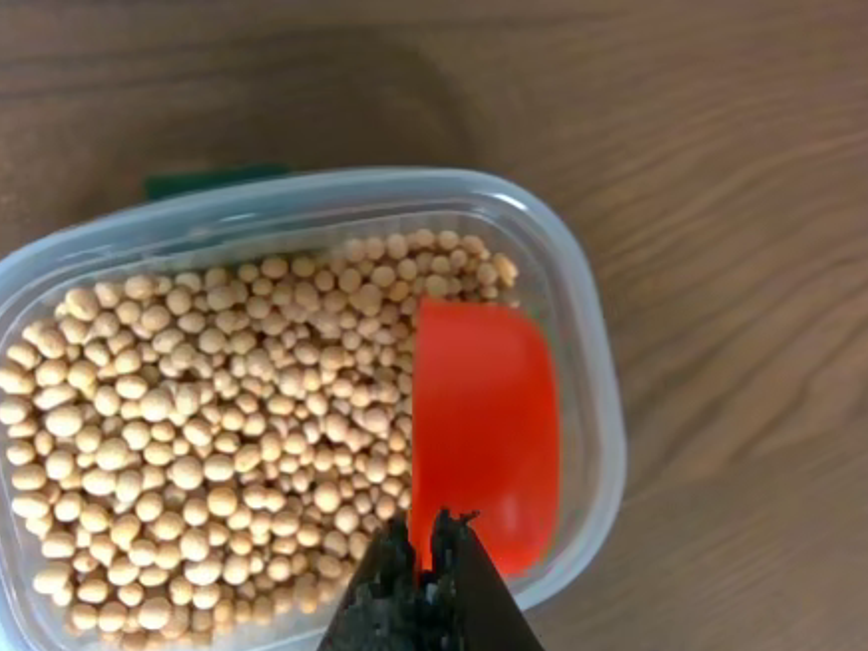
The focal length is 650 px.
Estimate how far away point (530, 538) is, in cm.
12.8
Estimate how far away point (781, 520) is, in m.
0.277
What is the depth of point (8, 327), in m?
0.142
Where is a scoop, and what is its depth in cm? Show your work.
Position in the image: (484, 387)
Edge pixels: (413, 435), (558, 439)
Apparent size = sqrt((558 - 413)^2 + (439 - 435)^2) = 145 px
Real size ≈ 3.0 cm
Depth = focal length * real size / apparent size = 650 * 3.0 / 145 = 13.4 cm
